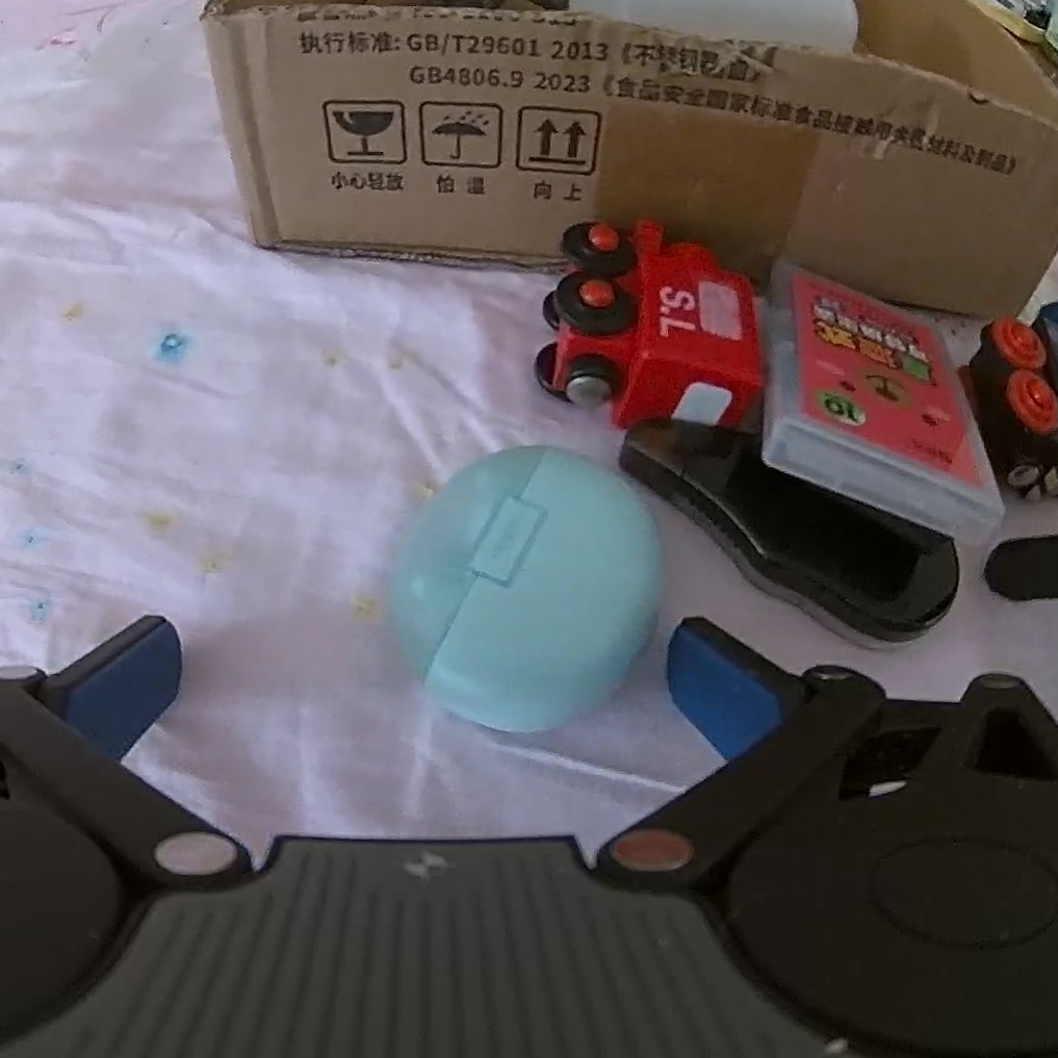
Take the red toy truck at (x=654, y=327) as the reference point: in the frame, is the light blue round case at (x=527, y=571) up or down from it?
down
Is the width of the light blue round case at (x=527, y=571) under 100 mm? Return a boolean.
true
